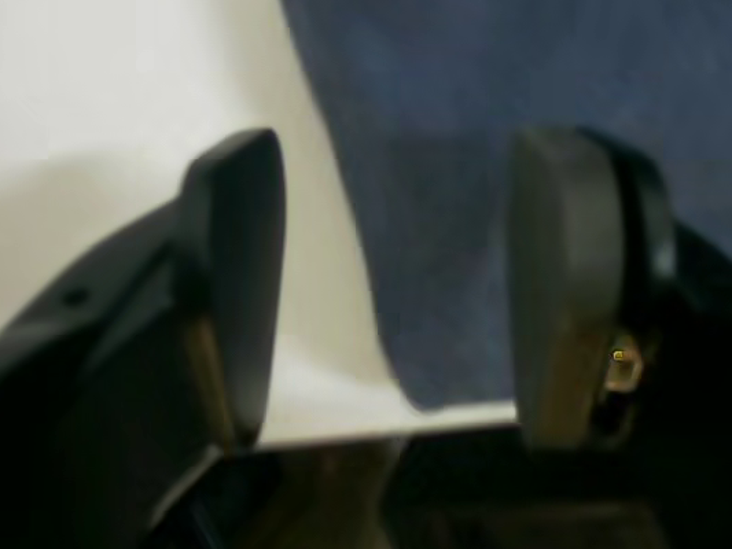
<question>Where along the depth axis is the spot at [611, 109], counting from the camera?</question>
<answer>Roughly 169 millimeters</answer>
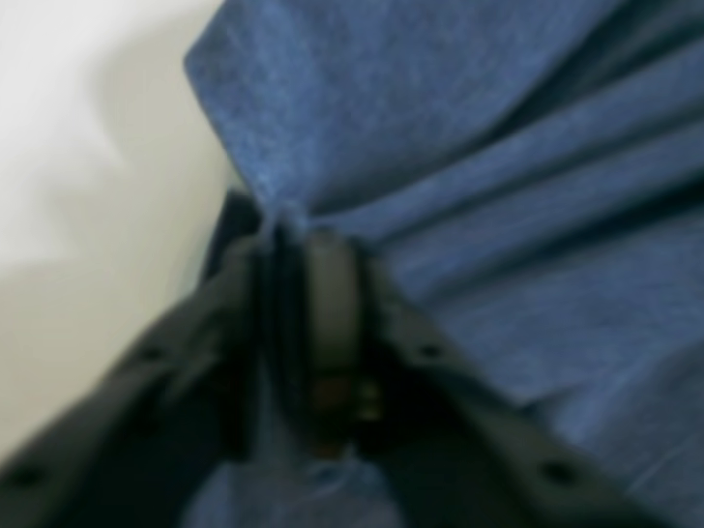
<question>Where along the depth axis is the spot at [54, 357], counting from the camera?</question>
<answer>Roughly 165 millimeters</answer>
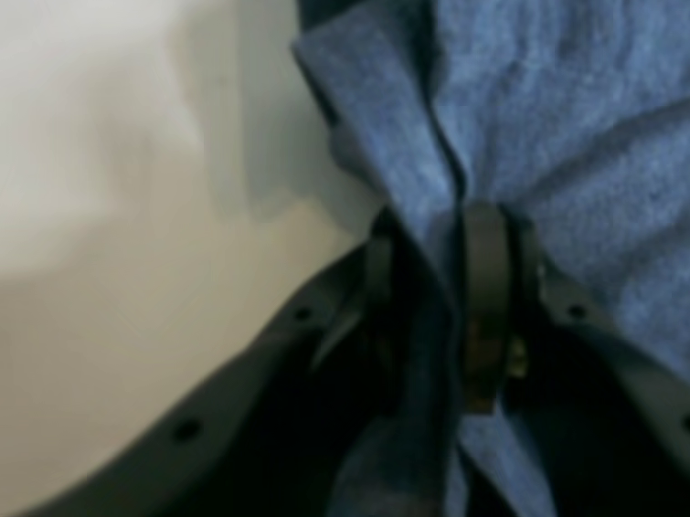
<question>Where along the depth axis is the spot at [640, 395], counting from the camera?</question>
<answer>Roughly 60 millimeters</answer>
